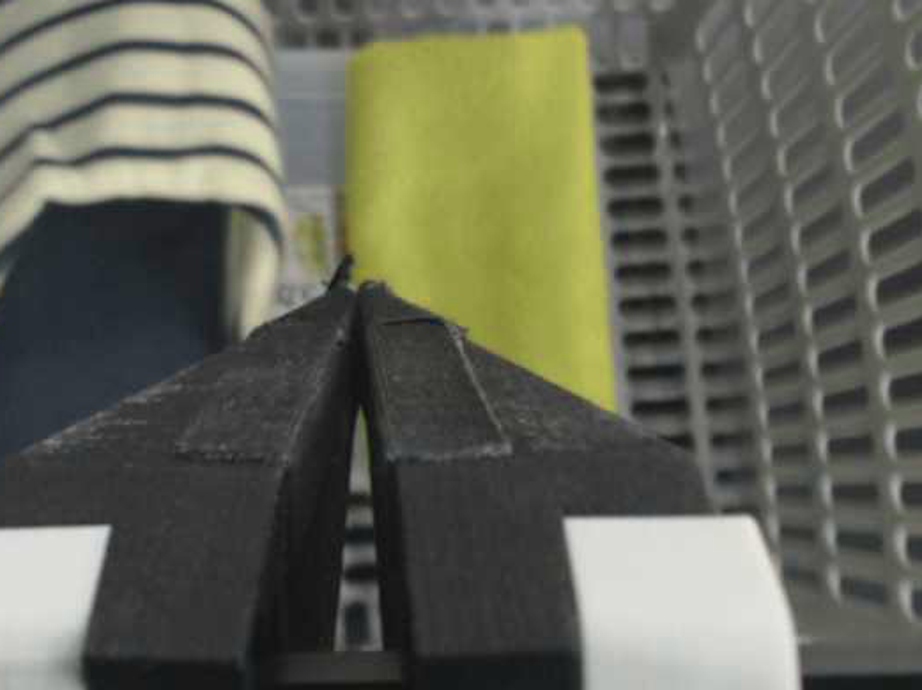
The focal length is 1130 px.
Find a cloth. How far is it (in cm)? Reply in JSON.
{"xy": [473, 199], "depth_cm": 35.2}
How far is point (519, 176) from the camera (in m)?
0.352
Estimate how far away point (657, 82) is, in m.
0.473
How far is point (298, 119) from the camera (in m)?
0.390
